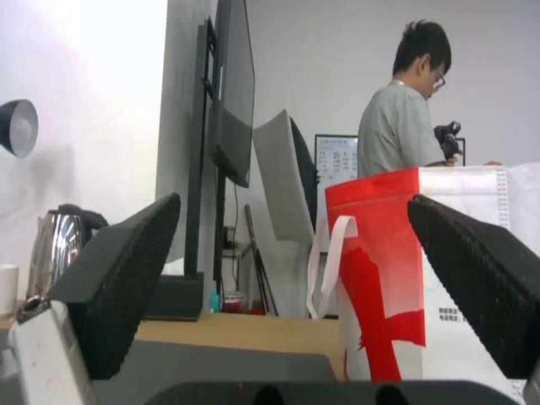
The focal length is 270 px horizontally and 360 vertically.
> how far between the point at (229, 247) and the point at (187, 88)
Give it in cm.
118.7
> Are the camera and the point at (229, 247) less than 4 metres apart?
Yes
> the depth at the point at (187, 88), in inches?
45.3
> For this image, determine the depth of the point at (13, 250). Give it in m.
0.869
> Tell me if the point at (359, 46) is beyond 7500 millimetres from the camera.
No
